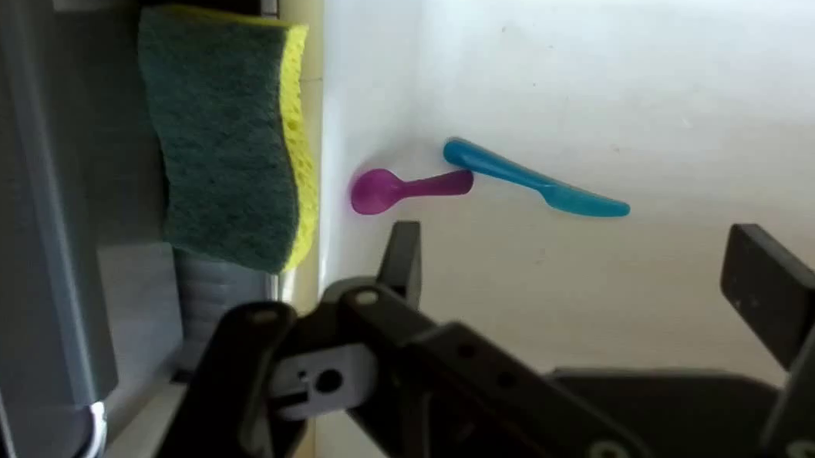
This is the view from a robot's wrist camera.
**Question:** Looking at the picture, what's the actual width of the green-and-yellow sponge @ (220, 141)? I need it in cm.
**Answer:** roughly 7 cm

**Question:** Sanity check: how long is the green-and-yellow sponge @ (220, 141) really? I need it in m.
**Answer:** roughly 0.11 m

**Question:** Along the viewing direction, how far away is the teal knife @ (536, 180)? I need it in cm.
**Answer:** roughly 50 cm

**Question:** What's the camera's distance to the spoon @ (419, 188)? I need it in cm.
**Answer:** roughly 44 cm

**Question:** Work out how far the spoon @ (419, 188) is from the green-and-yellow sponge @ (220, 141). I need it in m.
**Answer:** roughly 0.21 m

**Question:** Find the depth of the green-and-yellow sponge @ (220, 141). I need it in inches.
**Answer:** roughly 10 in

